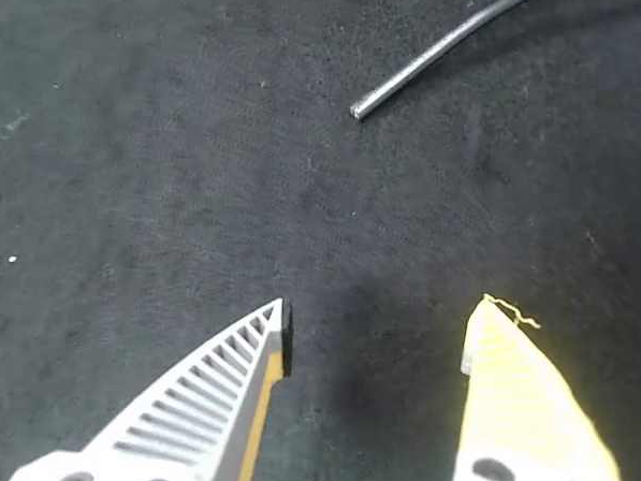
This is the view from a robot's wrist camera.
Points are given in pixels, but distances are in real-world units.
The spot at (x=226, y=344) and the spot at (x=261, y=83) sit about 96 millimeters from each other.
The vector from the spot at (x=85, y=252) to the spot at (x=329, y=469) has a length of 104 millimeters.
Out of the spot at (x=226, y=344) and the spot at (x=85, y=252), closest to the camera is the spot at (x=226, y=344).
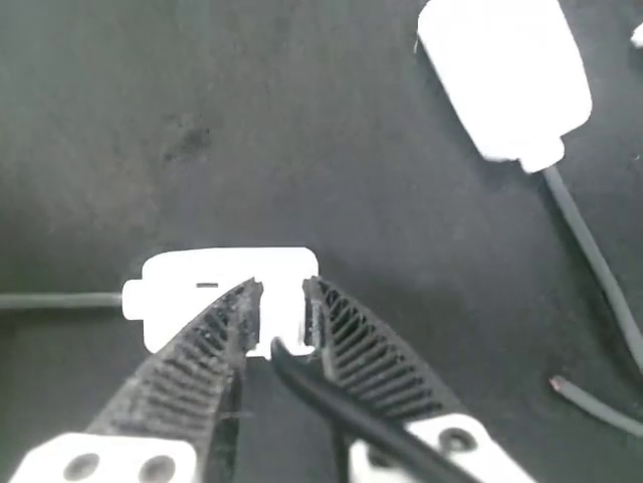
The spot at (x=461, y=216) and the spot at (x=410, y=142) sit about 28 millimeters from each other.
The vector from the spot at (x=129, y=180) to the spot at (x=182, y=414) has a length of 80 millimeters.
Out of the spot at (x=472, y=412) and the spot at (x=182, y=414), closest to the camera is the spot at (x=182, y=414).
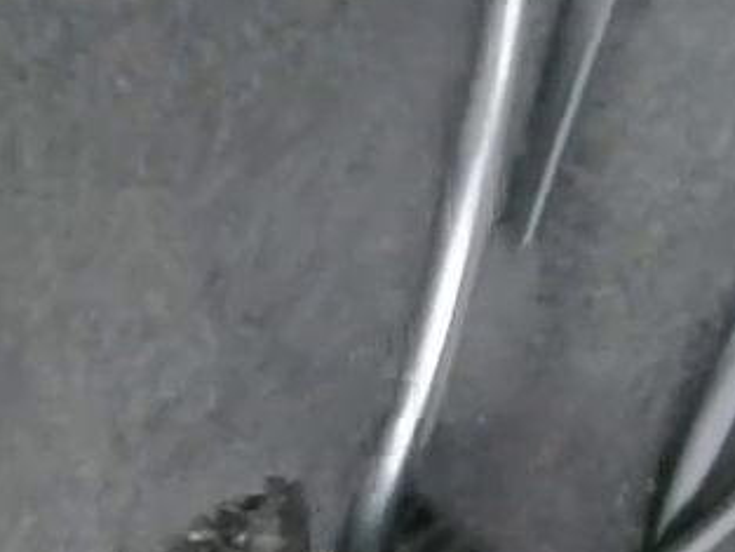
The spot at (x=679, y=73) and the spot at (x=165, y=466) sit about 78 millimeters from each other.
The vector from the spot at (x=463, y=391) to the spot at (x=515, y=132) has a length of 33 millimeters.
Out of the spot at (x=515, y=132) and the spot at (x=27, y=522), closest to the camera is the spot at (x=515, y=132).
